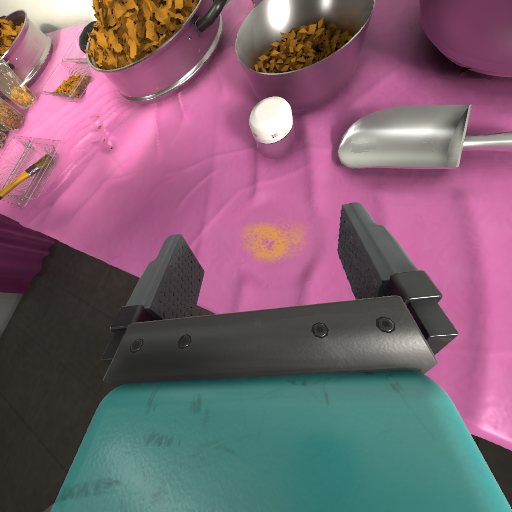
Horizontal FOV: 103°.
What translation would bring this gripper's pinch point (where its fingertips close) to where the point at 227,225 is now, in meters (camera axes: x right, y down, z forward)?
(-0.050, -0.041, 0.194)

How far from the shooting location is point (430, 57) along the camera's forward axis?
29.7 centimetres

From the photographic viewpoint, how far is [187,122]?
41.6cm

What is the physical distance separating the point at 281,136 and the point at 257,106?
0.054 metres

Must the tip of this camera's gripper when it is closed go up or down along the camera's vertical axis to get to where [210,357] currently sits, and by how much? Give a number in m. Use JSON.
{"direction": "down", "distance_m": 0.039}

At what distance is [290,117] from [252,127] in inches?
2.13

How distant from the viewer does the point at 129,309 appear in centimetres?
8.8

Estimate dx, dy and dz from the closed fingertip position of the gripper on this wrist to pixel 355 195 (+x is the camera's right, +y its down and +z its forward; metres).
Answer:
(0.132, -0.074, 0.146)

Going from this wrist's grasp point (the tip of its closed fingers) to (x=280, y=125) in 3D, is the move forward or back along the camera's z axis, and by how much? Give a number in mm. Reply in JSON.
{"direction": "forward", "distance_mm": 145}

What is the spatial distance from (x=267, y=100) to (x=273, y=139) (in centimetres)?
5.3

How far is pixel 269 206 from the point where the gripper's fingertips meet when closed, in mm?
194

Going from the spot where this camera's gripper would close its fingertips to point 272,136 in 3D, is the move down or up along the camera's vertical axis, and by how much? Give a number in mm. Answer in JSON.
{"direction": "up", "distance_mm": 161}

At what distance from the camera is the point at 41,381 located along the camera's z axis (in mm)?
1329

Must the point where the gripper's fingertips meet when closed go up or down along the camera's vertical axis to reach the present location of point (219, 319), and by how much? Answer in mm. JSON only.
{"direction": "down", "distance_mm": 30}

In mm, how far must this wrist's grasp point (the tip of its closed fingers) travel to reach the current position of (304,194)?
198

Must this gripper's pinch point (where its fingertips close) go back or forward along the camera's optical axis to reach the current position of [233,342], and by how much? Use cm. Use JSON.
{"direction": "back", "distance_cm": 6.9}

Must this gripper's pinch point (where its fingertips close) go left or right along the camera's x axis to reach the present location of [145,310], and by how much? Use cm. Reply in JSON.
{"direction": "left", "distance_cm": 5.4}

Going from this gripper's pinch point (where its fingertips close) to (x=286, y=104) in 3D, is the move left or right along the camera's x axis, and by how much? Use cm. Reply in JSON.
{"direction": "right", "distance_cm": 3.8}

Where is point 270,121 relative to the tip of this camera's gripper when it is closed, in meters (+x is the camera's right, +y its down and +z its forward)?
(0.016, -0.174, 0.144)

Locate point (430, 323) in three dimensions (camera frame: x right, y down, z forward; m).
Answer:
(0.052, 0.020, 0.061)
